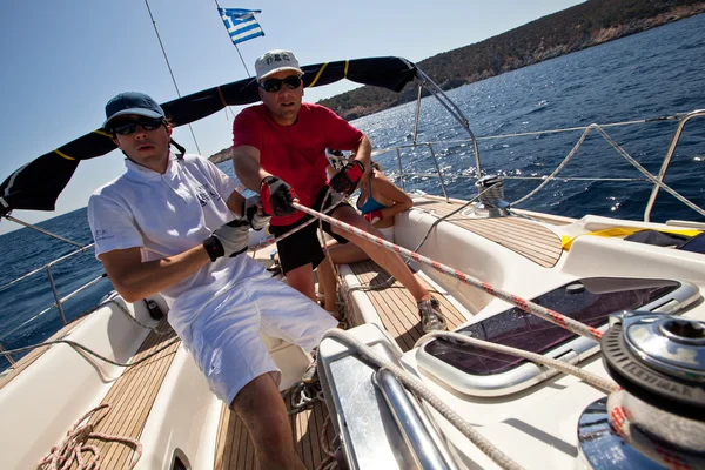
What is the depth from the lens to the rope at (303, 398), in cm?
187.6
